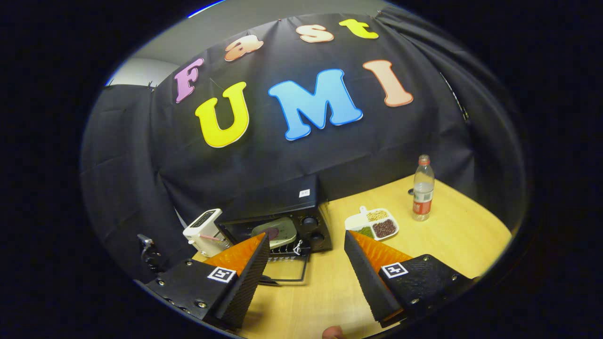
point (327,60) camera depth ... 0.482m
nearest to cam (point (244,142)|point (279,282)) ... point (279,282)
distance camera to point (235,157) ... 0.647m
